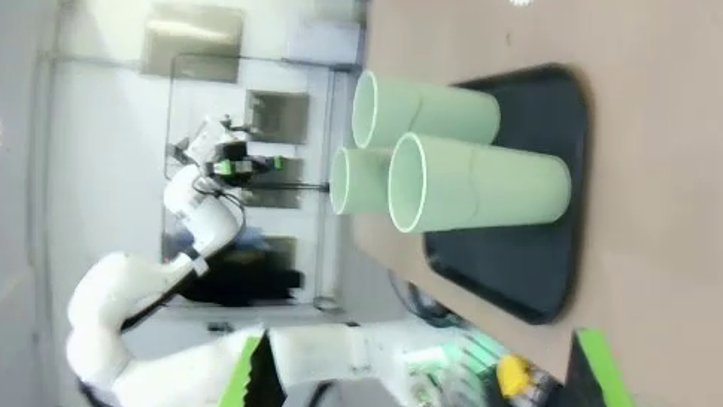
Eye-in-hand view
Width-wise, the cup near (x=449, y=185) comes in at 7 centimeters.
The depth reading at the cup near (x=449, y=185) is 44 centimeters.
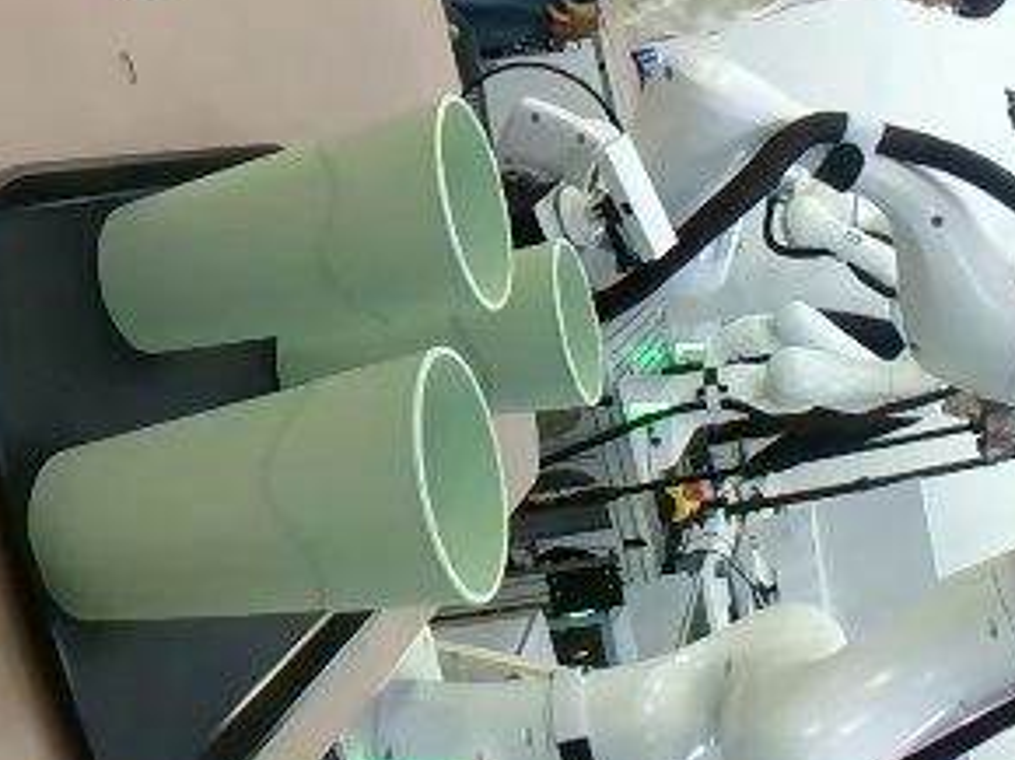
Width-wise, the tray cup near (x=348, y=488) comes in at 7 centimeters.
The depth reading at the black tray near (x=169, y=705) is 49 centimeters.
